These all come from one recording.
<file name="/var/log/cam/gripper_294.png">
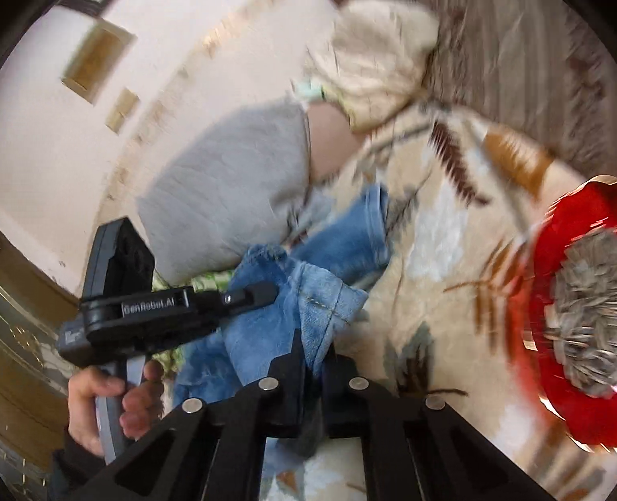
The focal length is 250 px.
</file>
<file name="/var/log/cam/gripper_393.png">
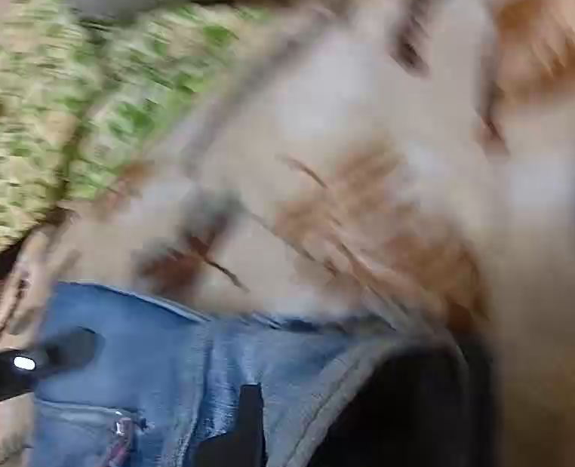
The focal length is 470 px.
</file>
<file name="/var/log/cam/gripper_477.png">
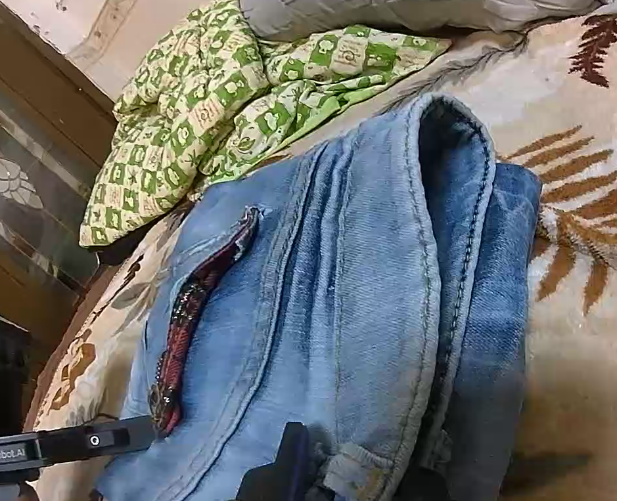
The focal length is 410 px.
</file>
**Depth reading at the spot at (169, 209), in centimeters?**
61.4 centimeters

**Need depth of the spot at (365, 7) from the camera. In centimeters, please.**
38.7 centimeters

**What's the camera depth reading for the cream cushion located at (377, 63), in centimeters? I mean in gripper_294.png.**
40.7 centimeters

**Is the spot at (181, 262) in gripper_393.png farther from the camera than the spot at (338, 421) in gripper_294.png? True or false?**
true

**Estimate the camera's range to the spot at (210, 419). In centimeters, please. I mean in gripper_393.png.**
15.4 centimeters

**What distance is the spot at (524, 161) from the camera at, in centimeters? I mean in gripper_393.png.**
17.4 centimeters

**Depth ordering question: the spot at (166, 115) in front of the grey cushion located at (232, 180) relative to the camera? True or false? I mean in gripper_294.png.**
false

